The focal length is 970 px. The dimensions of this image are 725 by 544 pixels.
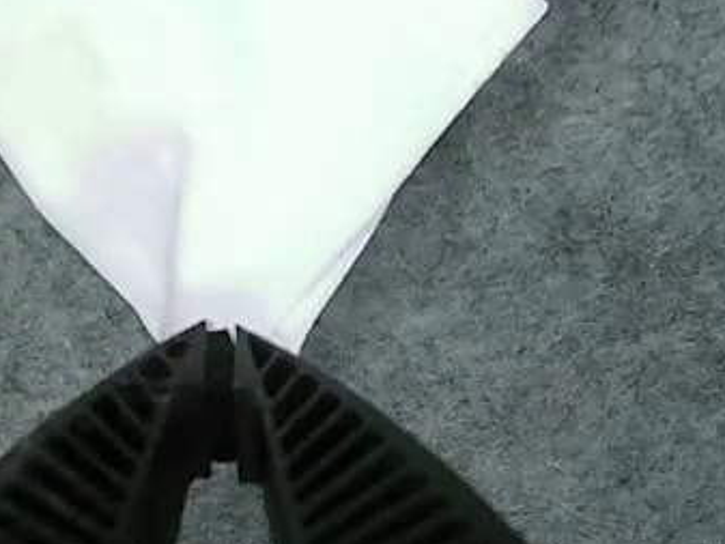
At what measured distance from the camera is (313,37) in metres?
0.182

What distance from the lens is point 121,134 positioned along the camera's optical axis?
0.186 m

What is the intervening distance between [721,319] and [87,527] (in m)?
0.179

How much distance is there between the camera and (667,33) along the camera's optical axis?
0.661 feet

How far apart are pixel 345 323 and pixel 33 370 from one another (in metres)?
0.073

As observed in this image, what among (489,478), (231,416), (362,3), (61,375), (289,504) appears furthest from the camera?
(489,478)

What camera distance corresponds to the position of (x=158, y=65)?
182 millimetres

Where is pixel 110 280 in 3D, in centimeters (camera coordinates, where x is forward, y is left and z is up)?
(20.2, 5.3, -0.2)

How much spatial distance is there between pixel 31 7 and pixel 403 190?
0.277 ft

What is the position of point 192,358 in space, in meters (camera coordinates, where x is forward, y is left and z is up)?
(0.126, 0.022, -0.011)

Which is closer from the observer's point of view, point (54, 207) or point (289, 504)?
point (289, 504)

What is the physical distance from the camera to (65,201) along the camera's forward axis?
7.50 inches

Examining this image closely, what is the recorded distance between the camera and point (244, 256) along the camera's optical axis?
0.618 feet

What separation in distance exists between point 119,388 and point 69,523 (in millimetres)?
25

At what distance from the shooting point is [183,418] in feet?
0.392

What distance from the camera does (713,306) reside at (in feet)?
0.765

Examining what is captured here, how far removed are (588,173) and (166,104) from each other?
90mm

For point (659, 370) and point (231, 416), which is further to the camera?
point (659, 370)

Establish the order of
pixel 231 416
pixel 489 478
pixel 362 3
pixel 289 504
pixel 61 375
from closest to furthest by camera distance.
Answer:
pixel 289 504 < pixel 231 416 < pixel 362 3 < pixel 61 375 < pixel 489 478

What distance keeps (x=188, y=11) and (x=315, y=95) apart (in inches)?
1.13

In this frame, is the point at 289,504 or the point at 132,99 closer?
the point at 289,504

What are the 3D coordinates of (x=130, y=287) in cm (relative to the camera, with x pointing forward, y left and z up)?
(19.9, 4.8, -0.3)

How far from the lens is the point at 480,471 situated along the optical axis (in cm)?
24.7
